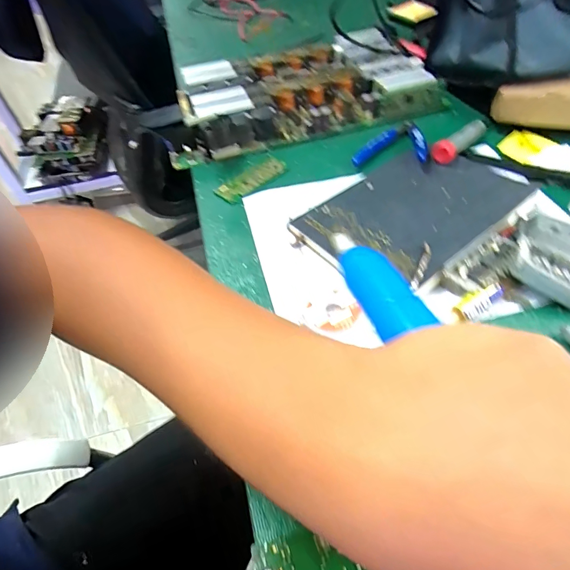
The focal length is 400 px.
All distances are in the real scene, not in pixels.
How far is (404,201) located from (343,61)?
30.8cm

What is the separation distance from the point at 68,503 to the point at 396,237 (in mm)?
460

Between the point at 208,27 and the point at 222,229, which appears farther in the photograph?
the point at 208,27

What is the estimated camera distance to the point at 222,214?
1.406 ft

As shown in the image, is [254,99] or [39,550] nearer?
[39,550]

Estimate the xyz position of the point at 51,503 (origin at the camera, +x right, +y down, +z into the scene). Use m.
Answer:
(-0.268, 0.251, 0.461)

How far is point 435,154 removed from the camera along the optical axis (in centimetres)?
43.0

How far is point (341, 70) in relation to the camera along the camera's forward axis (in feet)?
1.83

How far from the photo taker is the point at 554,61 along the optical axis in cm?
46.6

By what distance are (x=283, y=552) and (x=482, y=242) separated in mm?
279

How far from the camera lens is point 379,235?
0.36 m

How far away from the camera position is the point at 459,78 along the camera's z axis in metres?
0.53

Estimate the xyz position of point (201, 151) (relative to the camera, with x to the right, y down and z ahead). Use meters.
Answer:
(-0.101, -0.162, 0.487)

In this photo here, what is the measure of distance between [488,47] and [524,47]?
39 mm

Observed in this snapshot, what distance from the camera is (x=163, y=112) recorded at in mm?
834

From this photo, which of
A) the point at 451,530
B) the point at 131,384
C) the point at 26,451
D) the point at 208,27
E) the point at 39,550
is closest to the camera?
the point at 451,530

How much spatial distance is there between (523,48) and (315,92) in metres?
0.24

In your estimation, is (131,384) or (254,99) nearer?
(254,99)

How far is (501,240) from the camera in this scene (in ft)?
1.13

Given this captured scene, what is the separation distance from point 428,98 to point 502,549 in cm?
55.0

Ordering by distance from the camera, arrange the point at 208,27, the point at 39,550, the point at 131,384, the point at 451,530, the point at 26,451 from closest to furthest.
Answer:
1. the point at 451,530
2. the point at 39,550
3. the point at 26,451
4. the point at 208,27
5. the point at 131,384

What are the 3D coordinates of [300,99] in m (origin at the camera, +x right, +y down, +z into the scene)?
(0.021, -0.244, 0.527)

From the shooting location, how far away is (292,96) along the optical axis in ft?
1.72
